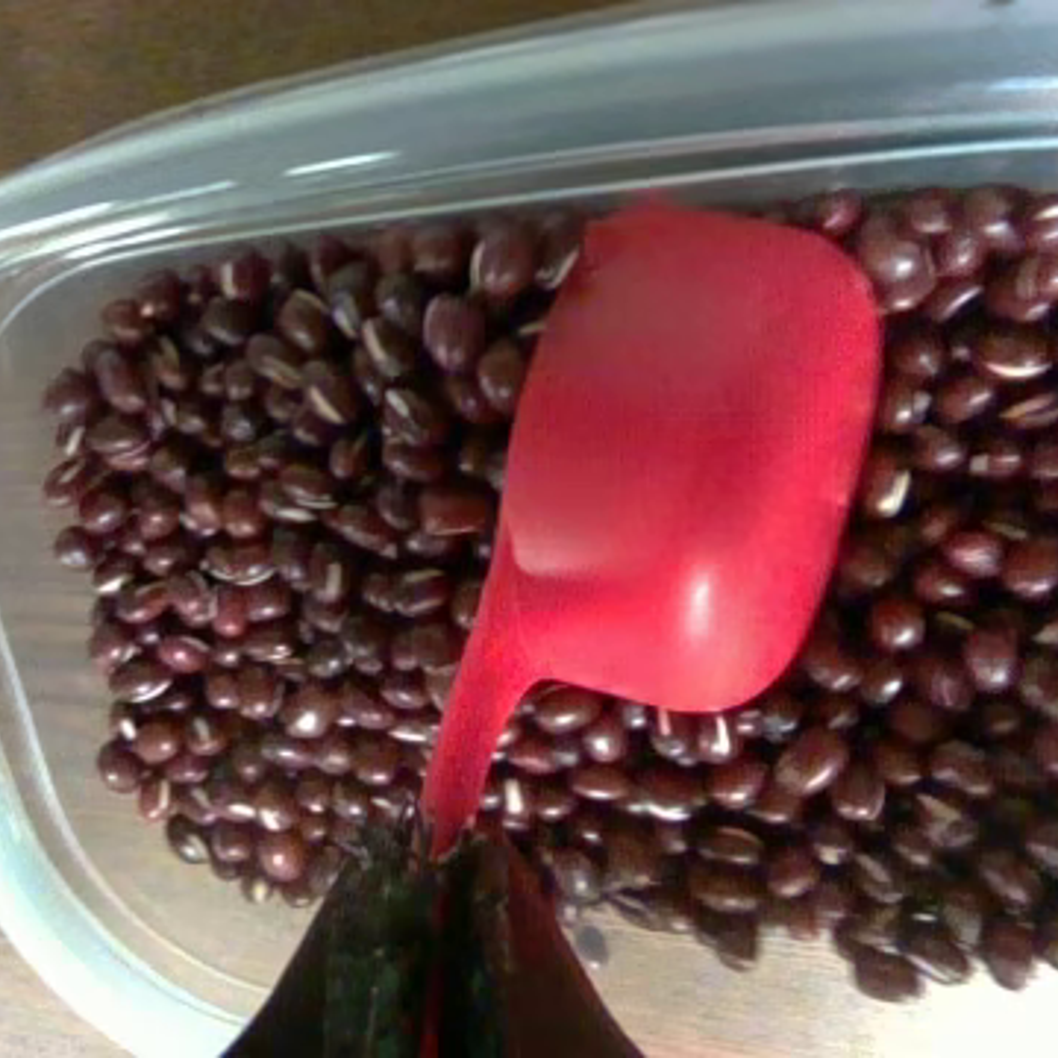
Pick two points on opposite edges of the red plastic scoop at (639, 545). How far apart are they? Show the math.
Real size ≈ 3.6 cm
Endpoints: (499, 511), (821, 591)
Size in pixels = √((821 - 499)² + (591 - 511)²) = 332 px
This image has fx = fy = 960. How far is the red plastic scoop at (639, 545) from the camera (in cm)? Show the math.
Distance = focal length · real size / size in pixels = 960 · 3.6 / 332 = 10.4 cm
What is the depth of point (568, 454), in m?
0.099
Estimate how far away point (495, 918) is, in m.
0.072
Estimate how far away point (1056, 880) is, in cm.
10.7
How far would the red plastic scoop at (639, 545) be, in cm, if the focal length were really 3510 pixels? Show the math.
Distance = focal length · real size / size in pixels = 3510 · 3.6 / 332 = 38.1 cm
